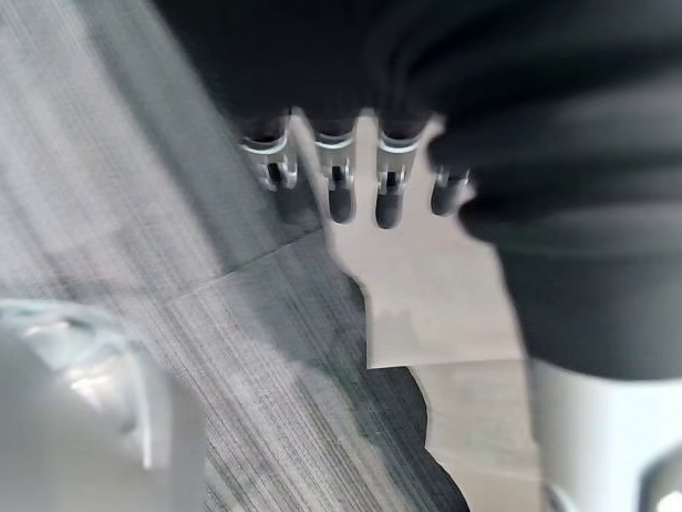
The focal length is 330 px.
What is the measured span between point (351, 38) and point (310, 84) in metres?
0.015

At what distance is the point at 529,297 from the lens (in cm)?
7.6

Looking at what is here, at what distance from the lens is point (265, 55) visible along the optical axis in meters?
0.071

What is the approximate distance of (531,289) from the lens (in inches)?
2.91

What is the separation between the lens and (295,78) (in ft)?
0.242

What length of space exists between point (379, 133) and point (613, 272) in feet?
0.319

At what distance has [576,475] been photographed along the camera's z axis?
8.3 cm

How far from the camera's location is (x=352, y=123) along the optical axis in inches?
4.41

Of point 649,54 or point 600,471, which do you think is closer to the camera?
point 649,54

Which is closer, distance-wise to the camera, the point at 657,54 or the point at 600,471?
the point at 657,54

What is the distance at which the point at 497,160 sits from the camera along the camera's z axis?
6.0 centimetres

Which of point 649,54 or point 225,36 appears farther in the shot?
point 225,36

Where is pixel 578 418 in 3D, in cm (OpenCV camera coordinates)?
(5.7, 3.9, 7.9)

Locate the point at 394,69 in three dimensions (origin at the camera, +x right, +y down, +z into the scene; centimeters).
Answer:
(1.0, -3.4, 6.2)

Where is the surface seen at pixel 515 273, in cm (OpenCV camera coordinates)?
(3.9, 0.4, 7.5)

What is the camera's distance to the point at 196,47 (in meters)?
0.077

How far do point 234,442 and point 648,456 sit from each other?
1.792ft

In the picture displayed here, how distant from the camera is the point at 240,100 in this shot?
8.5 cm

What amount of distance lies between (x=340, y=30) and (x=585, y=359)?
0.278ft

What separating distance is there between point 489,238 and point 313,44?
0.053m
